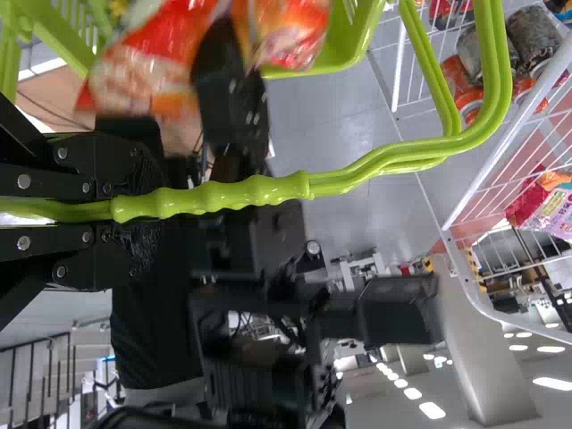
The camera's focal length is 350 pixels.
The camera sees point column 532, row 200 at a depth of 51.8 cm.
From the camera's viewpoint, the closer of point column 161, row 353 and point column 281, row 123 is point column 161, row 353.
Point column 126, row 307 appears at a camera distance of 110.4 cm.
